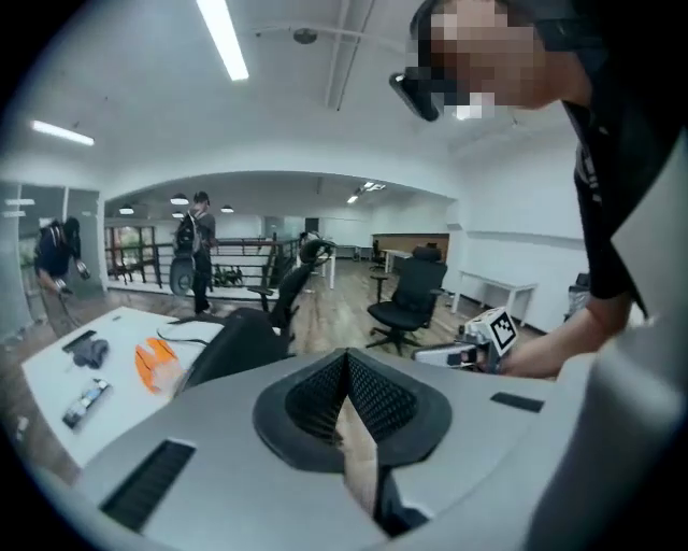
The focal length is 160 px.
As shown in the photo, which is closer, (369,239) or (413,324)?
(413,324)

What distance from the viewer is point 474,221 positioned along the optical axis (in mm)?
2663

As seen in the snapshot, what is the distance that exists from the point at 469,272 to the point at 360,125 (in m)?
2.976

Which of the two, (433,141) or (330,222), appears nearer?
(433,141)

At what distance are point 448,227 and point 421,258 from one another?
7.806 feet

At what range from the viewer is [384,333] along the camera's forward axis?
5.602 ft

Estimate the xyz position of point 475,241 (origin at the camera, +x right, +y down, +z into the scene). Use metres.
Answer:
(2.727, -0.609, 2.754)

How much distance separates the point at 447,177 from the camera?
8.798 ft

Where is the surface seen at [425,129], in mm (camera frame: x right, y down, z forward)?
(1509, -2589, 2208)

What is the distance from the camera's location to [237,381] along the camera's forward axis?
0.063 metres

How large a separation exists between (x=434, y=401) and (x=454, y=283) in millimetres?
4053

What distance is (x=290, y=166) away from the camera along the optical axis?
217.1 centimetres

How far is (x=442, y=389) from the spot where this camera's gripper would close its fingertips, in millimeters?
65

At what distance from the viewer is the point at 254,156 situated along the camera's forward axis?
203.0 cm

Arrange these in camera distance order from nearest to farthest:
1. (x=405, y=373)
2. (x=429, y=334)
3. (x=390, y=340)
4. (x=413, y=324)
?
1. (x=405, y=373)
2. (x=413, y=324)
3. (x=390, y=340)
4. (x=429, y=334)

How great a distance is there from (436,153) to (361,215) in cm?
312.7

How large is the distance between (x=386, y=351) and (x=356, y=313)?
89.1cm

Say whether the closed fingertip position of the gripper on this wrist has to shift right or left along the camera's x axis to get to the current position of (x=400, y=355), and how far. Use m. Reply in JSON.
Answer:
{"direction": "right", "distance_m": 0.525}

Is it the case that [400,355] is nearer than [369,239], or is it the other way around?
[400,355]

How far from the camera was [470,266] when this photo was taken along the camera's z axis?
290.4 centimetres

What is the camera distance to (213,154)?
73.45 inches

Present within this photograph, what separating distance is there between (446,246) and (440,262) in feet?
8.032

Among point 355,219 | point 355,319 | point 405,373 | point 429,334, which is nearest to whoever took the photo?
point 405,373

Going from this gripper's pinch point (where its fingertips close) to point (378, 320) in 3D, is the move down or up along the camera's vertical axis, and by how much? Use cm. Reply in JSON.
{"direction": "down", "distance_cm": 37.7}

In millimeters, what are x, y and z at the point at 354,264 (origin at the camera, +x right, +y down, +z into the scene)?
(427, -260, 5883)

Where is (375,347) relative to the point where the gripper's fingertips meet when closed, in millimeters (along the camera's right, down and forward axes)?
(341, 745, 1488)

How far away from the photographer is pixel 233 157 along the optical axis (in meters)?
1.962
